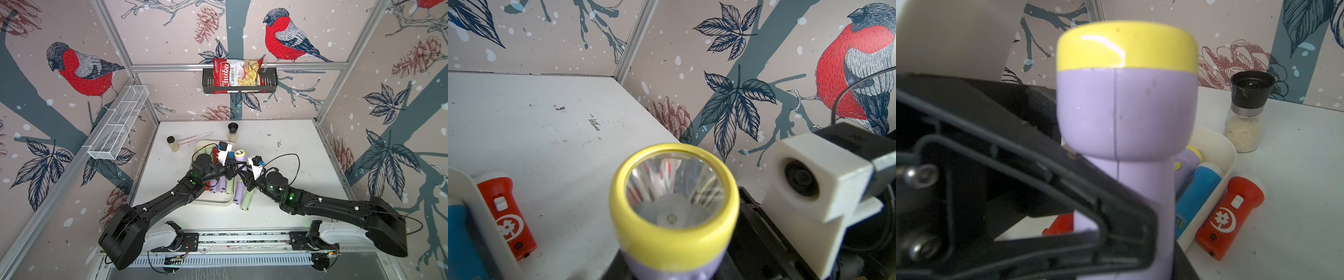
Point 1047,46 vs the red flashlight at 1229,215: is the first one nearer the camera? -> No
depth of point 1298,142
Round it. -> 15 inches
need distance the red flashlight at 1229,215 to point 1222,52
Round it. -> 17 inches
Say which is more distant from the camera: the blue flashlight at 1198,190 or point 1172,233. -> The blue flashlight at 1198,190
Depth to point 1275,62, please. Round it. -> 19 inches
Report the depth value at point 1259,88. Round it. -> 12 inches
